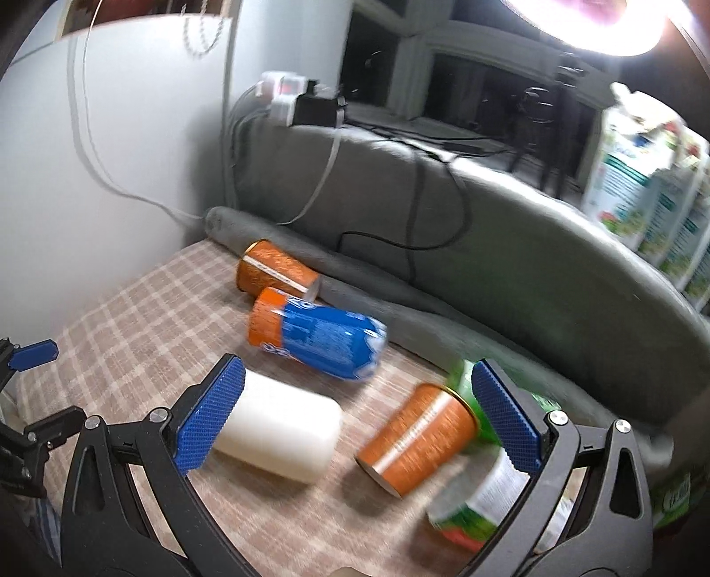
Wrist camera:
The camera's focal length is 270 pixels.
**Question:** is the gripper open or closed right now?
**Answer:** it's open.

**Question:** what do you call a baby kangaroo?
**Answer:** a baby kangaroo is called a joey.

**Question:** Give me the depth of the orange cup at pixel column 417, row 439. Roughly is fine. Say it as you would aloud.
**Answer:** Seventeen centimetres.

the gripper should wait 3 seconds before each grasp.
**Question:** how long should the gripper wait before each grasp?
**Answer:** it should wait 3 seconds.

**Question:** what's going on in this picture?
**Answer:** a gripper with blue pads is held over a checked cloth where several cups and cans lie on their sides, with cables and a window behind.

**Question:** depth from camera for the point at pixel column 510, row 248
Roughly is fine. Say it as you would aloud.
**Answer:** Twenty-three centimetres.

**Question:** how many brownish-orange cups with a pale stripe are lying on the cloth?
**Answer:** there are two.

